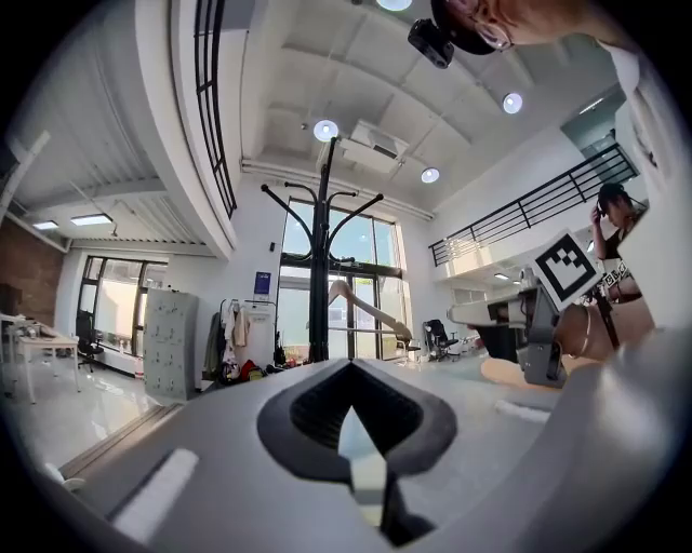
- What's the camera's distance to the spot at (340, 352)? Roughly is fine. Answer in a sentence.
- It's 3.7 metres away.
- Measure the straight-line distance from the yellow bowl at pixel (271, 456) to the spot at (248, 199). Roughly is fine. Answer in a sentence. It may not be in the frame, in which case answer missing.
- missing
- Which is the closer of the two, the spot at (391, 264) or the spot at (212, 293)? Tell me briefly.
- Should be the spot at (212, 293).
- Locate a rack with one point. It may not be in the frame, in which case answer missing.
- (319, 270)
